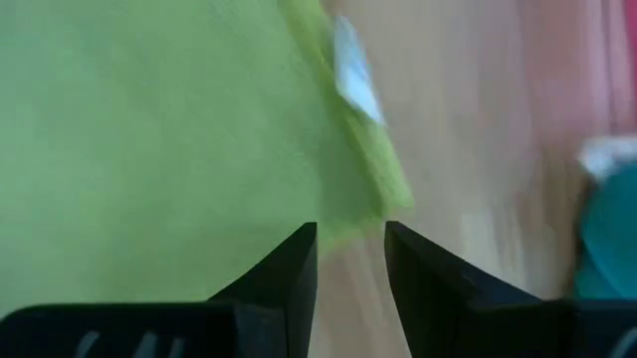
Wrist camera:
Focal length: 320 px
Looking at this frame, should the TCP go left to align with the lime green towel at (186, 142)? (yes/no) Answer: Yes
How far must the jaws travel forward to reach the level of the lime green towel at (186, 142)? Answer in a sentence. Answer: Counting only the direction the gripper points, the lime green towel at (186, 142) is ahead of the jaw tips by 15 mm.
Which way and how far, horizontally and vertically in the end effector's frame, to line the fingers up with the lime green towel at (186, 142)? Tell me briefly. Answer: It's 57 mm to the left and 28 mm up.
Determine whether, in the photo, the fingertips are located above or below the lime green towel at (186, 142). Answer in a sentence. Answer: In the photo, the fingertips are below the lime green towel at (186, 142).
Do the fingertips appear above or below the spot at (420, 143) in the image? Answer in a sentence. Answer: The fingertips appear below the spot at (420, 143) in the image.
